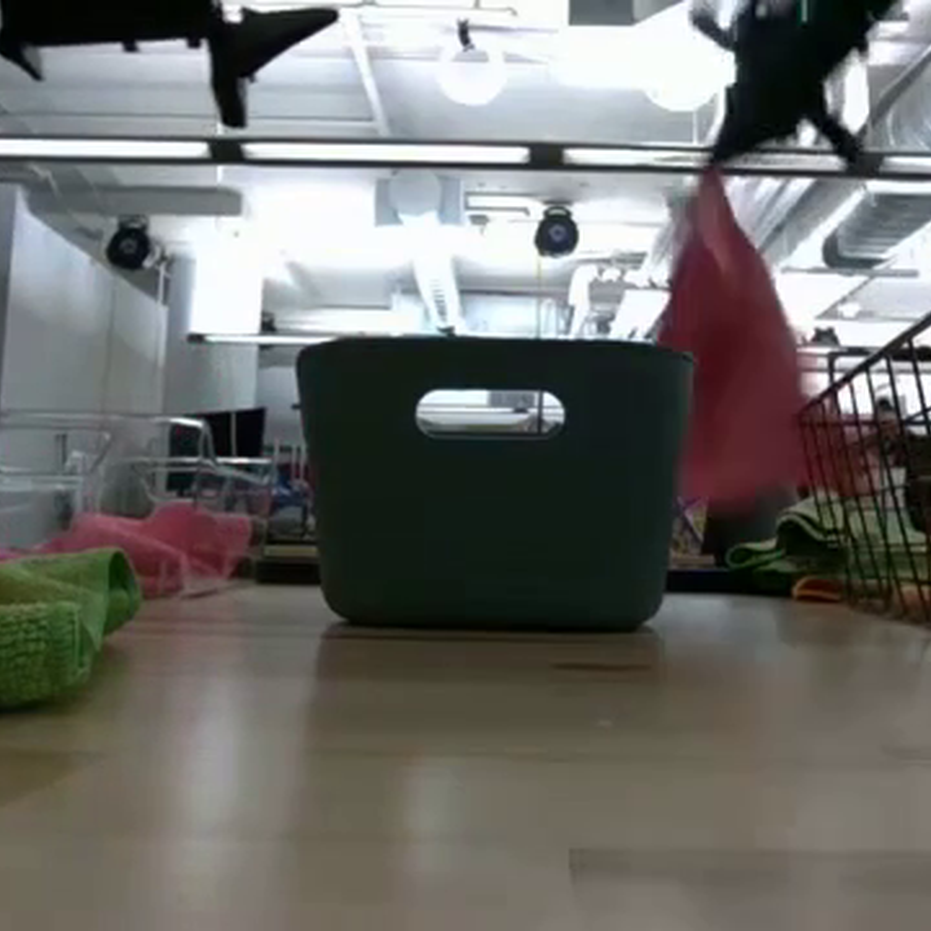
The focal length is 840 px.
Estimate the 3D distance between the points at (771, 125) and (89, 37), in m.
0.49
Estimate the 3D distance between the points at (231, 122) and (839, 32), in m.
0.45
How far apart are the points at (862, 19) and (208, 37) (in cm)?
46.3
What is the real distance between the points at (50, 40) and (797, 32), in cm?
51.7
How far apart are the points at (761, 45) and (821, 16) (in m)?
0.04
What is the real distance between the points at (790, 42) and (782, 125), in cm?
5.8
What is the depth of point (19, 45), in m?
0.54
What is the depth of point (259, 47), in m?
0.59
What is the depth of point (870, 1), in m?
0.59
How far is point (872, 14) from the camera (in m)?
0.60
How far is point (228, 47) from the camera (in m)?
0.59
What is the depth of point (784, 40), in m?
0.62
